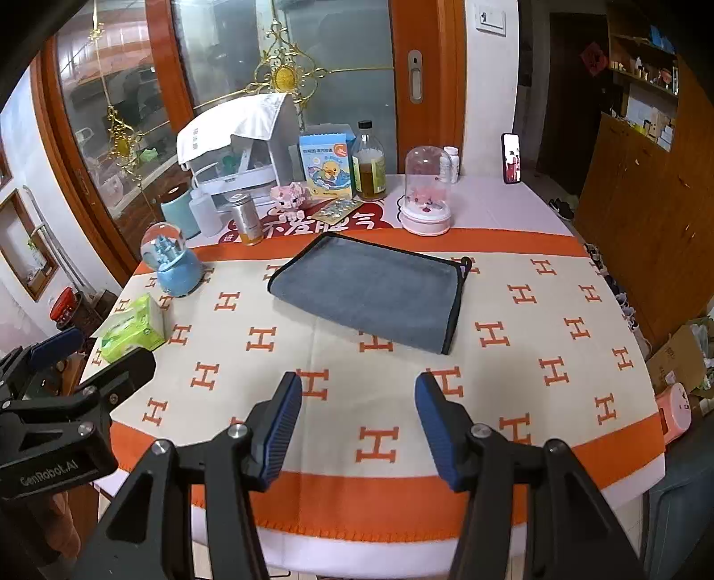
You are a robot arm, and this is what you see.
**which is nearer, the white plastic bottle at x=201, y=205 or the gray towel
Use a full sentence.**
Of the white plastic bottle at x=201, y=205 and the gray towel, nearest the camera position is the gray towel.

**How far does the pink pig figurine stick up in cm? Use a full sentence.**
The pink pig figurine rises 7.5 centimeters from the table.

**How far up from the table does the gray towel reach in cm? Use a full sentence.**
The gray towel rises 2.8 centimeters from the table.

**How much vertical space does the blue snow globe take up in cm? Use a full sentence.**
The blue snow globe rises 13.5 centimeters from the table.

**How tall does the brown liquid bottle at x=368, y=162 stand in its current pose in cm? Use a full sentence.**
In this pose, the height of the brown liquid bottle at x=368, y=162 is 18.8 centimeters.

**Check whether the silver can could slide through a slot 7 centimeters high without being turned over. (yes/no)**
No.

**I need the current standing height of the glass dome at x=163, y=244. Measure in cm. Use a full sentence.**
As it sits, the glass dome at x=163, y=244 is 14.1 centimeters tall.

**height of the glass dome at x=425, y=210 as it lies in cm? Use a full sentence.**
As it sits, the glass dome at x=425, y=210 is 16.0 centimeters tall.

